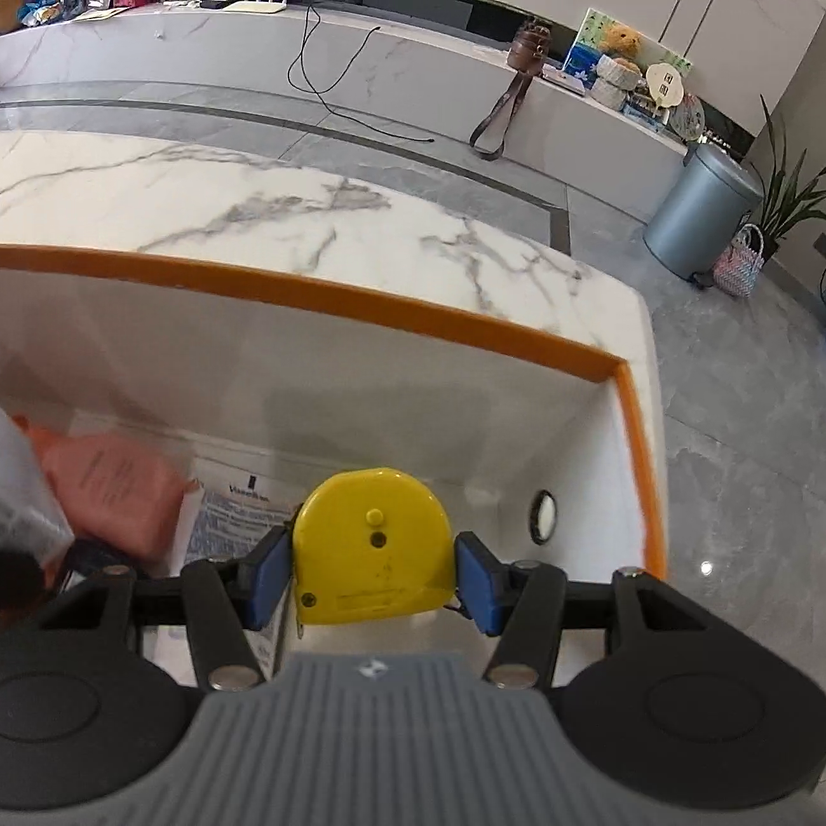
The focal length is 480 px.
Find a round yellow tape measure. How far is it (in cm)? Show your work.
Location: (370, 537)
Edges: (363, 470), (378, 618)
Size in the image = √((378 - 363)² + (618 - 470)²) = 149 px
Actual size ≈ 4.4 cm
Distance = focal length × actual size / size in the image = 480 × 4.4 / 149 = 14.2 cm
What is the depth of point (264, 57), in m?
1.177
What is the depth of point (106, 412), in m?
0.212
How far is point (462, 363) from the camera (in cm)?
15.7
